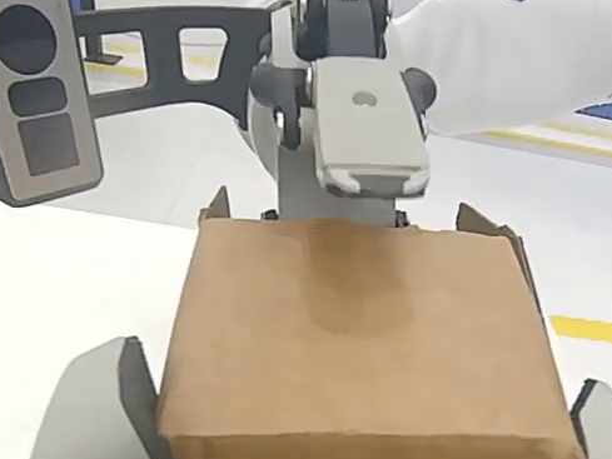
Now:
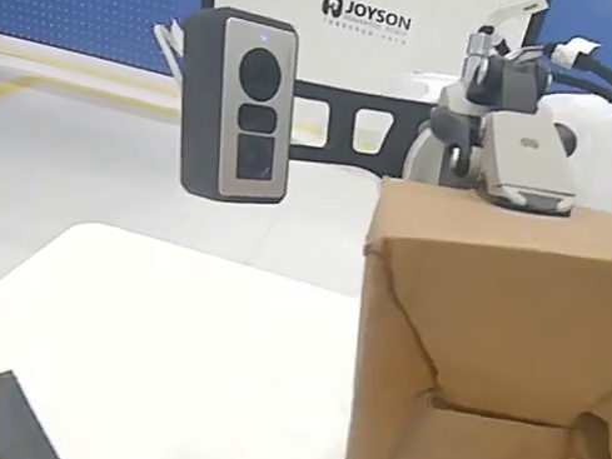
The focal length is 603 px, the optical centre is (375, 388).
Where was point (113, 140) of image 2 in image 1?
hidden
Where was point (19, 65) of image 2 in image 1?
out of view
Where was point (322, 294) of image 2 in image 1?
hidden
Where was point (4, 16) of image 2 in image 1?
out of view
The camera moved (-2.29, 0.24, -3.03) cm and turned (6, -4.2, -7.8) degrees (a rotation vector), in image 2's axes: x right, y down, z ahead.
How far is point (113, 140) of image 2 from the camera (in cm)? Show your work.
Match in image 1: hidden, so can't triangulate
Depth by eye ~ 244.3 cm
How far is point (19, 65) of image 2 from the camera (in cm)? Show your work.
Match in image 1: out of view, so can't triangulate
Depth by eye ~ 288.6 cm
